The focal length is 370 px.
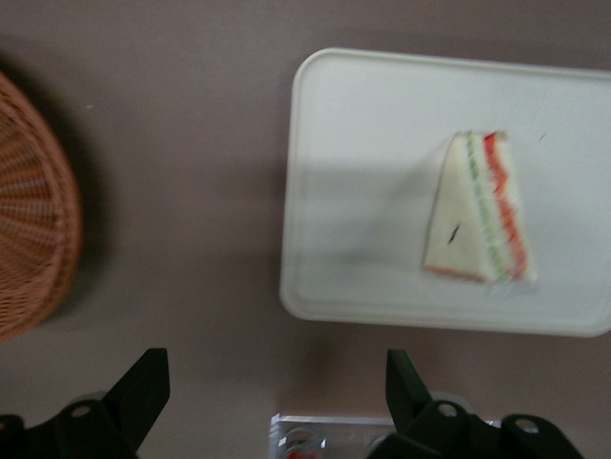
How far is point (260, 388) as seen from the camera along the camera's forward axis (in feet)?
1.450

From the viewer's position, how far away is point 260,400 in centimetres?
44.8

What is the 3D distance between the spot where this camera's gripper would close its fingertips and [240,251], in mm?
230

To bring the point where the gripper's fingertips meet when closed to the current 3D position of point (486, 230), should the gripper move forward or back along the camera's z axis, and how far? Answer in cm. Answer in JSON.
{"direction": "forward", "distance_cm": 15.0}

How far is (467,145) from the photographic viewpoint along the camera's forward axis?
343mm

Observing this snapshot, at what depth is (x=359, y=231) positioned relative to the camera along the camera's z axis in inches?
14.88

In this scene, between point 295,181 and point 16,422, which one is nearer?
point 16,422

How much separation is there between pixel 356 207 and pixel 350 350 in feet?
0.556

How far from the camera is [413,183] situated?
1.189 feet

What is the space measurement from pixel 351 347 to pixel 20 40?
0.431 metres

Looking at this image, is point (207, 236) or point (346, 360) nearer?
point (207, 236)

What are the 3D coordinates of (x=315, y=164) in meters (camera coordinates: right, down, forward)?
(0.007, -0.067, 0.355)

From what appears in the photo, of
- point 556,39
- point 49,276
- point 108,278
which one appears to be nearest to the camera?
point 556,39

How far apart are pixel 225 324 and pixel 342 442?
0.217 m

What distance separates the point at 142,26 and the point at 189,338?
1.025 ft

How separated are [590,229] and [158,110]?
444 mm

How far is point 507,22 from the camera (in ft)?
1.040

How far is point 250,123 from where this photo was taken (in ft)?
1.123

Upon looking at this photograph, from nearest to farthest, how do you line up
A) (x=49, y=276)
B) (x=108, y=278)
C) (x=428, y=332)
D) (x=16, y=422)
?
(x=16, y=422) < (x=49, y=276) < (x=108, y=278) < (x=428, y=332)

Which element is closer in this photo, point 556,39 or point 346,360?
point 556,39

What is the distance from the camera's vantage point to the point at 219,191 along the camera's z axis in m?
0.363

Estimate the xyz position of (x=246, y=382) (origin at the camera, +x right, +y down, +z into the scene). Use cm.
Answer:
(-7.3, 17.5, 43.9)

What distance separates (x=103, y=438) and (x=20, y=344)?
0.437 m

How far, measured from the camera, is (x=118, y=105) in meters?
0.334

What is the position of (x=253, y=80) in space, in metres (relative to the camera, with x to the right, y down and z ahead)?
(-0.049, -0.137, 0.330)

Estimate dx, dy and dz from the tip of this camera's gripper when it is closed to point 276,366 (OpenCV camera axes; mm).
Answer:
(-25, 102, 268)

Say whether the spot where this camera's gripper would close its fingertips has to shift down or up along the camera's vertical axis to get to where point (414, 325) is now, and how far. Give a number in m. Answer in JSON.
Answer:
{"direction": "down", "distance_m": 0.050}
